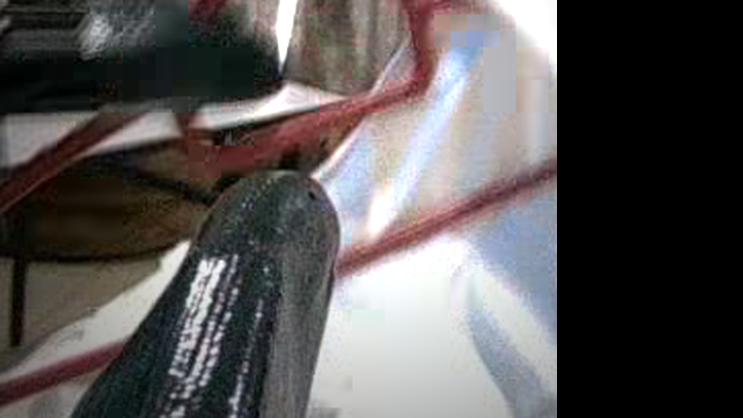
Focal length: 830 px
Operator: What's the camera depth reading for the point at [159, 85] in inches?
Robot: 8.2in.
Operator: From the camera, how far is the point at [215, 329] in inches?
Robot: 2.7in.
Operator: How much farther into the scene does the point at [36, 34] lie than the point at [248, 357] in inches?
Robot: 4.7in.
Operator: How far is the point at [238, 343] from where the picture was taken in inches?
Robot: 2.7in.
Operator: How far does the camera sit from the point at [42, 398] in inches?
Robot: 14.7in.
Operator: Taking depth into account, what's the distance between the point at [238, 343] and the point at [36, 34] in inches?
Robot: 5.4in.
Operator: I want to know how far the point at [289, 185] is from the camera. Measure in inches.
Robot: 3.6in.
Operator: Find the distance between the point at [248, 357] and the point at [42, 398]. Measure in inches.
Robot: 13.0in.
